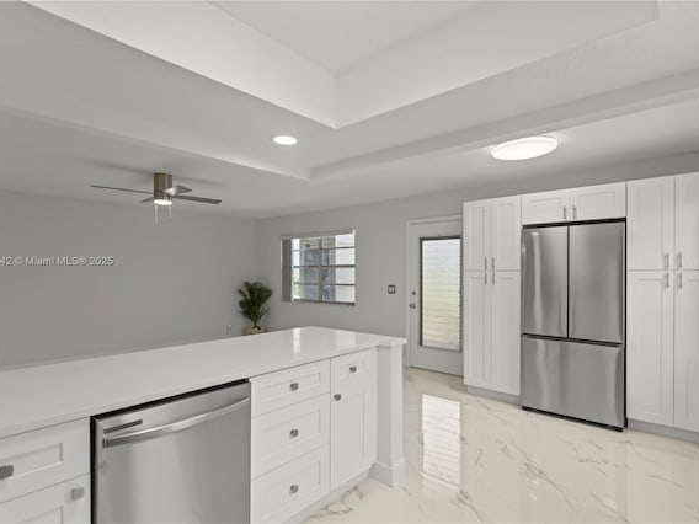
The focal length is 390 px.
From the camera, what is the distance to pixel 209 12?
6.77 feet

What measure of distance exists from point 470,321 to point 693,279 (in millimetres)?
1902

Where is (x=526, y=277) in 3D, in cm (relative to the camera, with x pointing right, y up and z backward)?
(171, -15, -380)

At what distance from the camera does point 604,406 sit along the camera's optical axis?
3.33m

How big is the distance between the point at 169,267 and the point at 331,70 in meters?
5.00

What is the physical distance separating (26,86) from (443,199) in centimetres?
421

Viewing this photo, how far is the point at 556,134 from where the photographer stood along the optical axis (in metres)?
2.98

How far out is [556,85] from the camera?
7.38ft

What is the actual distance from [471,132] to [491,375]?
8.21ft

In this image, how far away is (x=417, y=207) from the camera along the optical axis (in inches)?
212

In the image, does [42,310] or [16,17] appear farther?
[42,310]

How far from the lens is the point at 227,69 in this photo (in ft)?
7.14

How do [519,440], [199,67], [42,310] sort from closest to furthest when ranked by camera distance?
[199,67] < [519,440] < [42,310]

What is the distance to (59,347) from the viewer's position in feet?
17.8

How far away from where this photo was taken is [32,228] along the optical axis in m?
5.21

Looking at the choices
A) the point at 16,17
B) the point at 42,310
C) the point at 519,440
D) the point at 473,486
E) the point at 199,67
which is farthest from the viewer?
the point at 42,310

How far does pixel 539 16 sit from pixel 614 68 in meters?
0.52

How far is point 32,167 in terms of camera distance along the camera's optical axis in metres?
3.95

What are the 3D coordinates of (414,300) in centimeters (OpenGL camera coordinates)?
(90, -54, -543)

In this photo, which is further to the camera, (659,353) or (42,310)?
(42,310)

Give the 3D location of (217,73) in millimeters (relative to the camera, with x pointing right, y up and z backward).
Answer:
(-721, 1030, -2137)

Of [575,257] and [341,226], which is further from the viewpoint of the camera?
[341,226]

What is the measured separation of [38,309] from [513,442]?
19.4 ft
